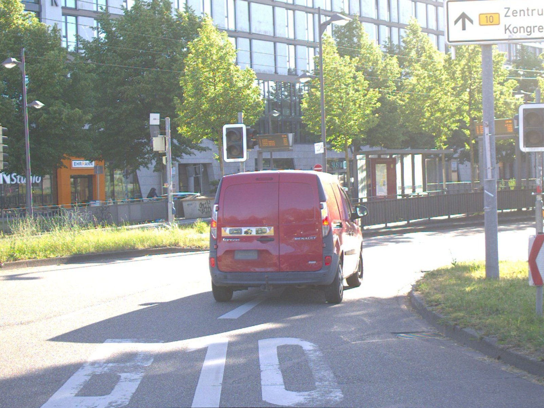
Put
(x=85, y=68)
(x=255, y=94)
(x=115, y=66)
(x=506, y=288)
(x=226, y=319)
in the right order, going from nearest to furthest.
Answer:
(x=226, y=319)
(x=506, y=288)
(x=255, y=94)
(x=85, y=68)
(x=115, y=66)

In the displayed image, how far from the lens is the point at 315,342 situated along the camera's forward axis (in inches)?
468

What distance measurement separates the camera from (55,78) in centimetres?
5419

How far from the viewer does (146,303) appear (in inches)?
624

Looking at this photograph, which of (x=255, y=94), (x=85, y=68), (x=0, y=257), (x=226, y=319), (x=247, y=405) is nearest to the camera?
(x=247, y=405)

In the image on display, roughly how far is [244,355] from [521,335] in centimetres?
259

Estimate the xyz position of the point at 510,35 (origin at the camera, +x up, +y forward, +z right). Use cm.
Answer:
(249, 1731, 353)

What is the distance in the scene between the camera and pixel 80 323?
1358cm

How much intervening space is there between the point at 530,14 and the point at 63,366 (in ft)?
32.5

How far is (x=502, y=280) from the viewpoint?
16978 millimetres

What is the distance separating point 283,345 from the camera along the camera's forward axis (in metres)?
11.7

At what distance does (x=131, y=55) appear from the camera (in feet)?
199

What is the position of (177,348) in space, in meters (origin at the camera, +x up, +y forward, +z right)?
(-1.40, 11.36, -0.92)

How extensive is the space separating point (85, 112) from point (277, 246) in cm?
4039

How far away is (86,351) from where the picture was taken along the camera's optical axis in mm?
11212

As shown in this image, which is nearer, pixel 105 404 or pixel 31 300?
pixel 105 404

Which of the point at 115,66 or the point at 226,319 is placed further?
the point at 115,66

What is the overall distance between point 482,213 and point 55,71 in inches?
882

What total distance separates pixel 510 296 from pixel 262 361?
458 centimetres

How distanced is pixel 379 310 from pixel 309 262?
3.61ft

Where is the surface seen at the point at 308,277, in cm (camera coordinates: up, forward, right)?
(-91, 1461, 45)

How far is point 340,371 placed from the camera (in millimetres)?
9918

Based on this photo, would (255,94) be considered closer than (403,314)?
No
